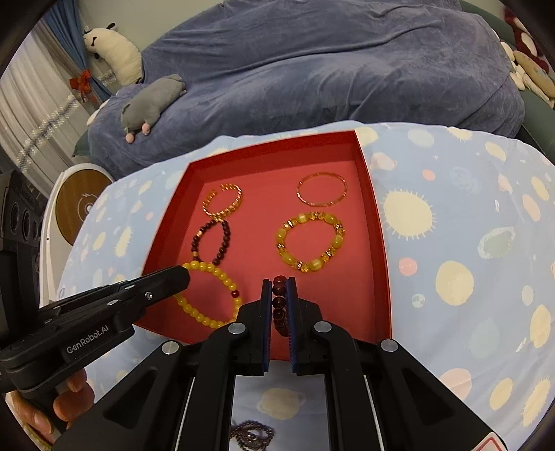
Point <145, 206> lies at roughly thirty-six centimetres from the camera.
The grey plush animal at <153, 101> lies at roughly seventy-seven centimetres from the camera.
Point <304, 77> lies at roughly sixty-one centimetres from the camera.
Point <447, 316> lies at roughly fourteen centimetres from the camera.
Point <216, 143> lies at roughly thirty-nine centimetres from the camera.
